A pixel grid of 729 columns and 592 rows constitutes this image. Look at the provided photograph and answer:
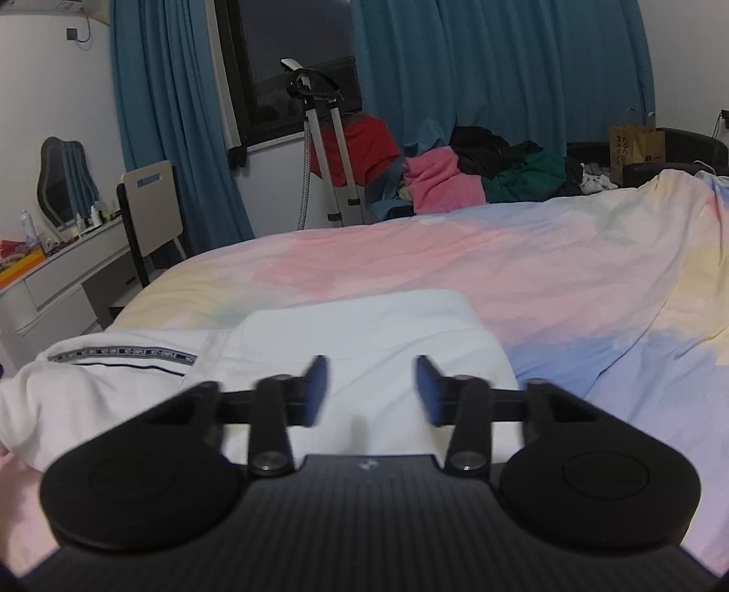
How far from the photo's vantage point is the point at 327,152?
1379 millimetres

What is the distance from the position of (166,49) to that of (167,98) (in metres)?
0.326

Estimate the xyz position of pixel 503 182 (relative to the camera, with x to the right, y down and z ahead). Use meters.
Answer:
(0.515, -0.406, 1.213)

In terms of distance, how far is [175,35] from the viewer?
1312mm

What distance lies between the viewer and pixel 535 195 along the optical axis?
1111 millimetres

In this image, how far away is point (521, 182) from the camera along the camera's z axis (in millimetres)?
1149

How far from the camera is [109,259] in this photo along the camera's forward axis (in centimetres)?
119.9

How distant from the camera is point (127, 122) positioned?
1553mm

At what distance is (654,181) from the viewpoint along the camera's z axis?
0.571m

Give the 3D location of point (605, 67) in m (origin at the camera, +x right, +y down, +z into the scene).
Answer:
(1.296, -1.214, 1.239)

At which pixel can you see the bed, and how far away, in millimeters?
[456, 255], 506 millimeters

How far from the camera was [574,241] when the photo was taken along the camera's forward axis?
0.473 meters

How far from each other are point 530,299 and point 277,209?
1726mm

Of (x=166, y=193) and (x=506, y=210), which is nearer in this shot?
(x=506, y=210)

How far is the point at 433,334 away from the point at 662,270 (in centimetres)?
37.7

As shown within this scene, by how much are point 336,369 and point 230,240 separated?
1820 millimetres

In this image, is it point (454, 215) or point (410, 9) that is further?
point (410, 9)

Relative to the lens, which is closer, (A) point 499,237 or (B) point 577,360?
(B) point 577,360
